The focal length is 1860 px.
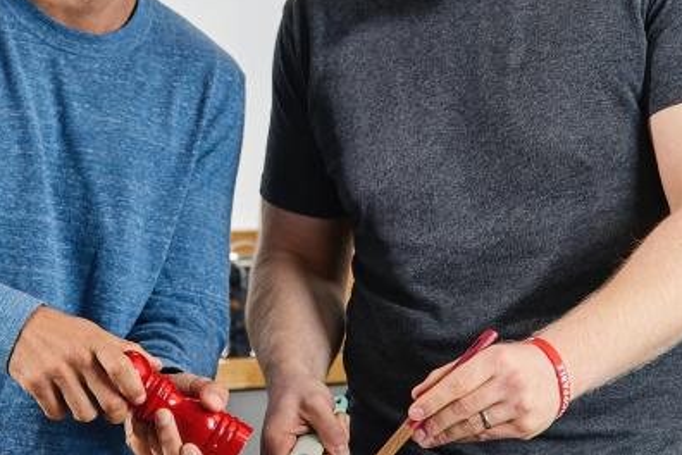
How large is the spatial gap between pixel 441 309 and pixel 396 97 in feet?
0.68

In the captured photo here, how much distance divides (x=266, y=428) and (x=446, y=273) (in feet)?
0.88

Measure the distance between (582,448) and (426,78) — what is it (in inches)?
14.6

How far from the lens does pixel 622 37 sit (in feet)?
5.65

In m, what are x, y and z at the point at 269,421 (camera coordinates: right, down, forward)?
(-0.07, 0.19, 1.88)

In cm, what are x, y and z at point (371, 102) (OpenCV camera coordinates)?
(3, -12, 181)

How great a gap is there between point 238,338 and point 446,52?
1537 millimetres

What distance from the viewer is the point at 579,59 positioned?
1.72 metres

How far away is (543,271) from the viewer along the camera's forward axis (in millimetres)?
1723

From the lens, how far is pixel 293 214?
1.96m

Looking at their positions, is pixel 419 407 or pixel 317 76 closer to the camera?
pixel 419 407

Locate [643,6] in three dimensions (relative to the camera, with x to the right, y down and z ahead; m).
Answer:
(0.27, -0.20, 1.72)

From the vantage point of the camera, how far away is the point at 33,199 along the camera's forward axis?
5.82 ft

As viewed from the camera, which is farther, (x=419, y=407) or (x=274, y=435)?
(x=274, y=435)

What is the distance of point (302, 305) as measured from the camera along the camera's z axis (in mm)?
1948

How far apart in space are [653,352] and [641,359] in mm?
17

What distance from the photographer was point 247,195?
12.3 ft

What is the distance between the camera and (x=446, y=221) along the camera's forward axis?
1.75m

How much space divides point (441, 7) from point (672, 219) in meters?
0.30

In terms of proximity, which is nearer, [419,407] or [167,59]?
[419,407]

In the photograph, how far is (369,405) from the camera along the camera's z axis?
1.84m
